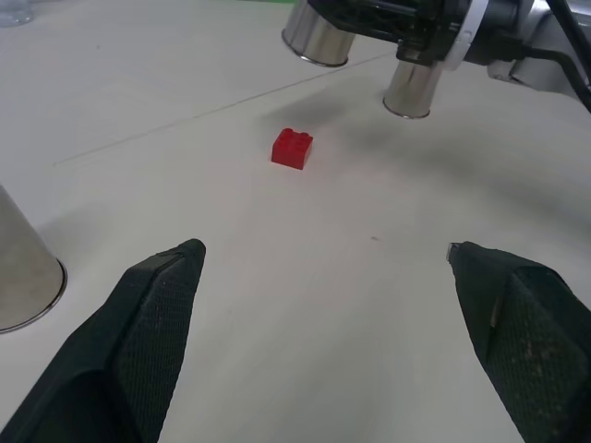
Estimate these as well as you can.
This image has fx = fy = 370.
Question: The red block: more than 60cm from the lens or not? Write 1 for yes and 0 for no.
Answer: 0

